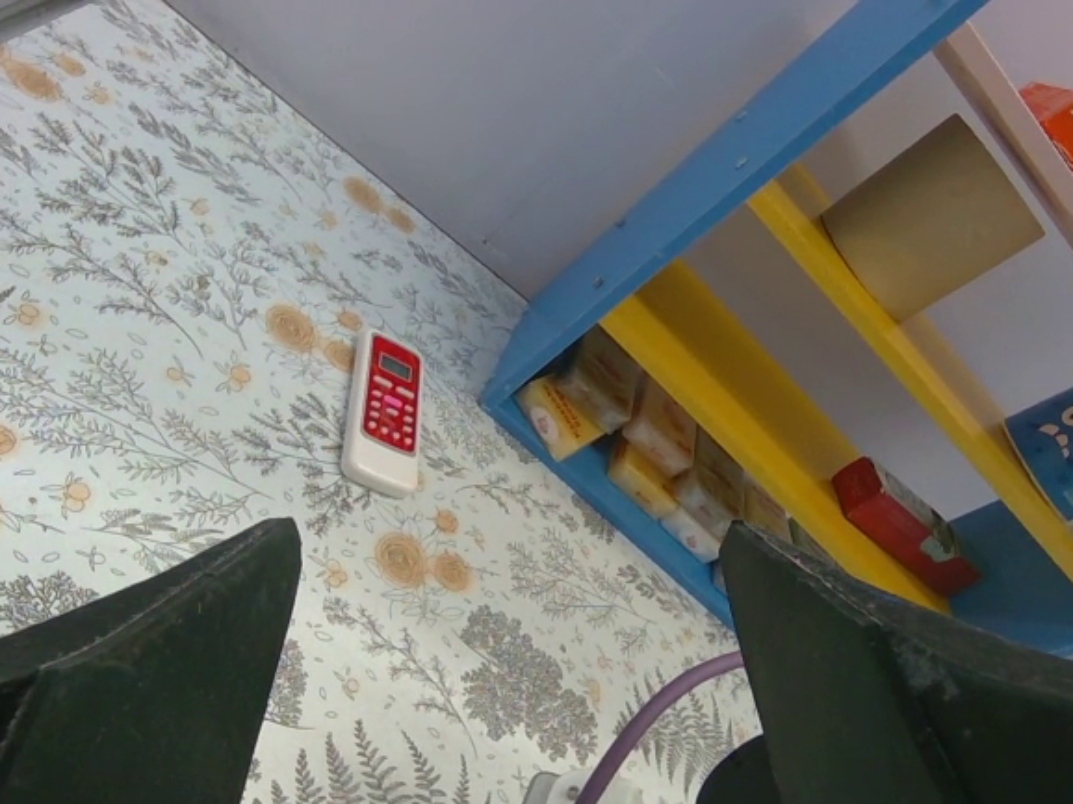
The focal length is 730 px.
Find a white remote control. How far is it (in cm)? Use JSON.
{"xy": [381, 435], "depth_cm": 49.7}
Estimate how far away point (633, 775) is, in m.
0.522
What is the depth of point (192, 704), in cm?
10.2
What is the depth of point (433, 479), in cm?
53.3
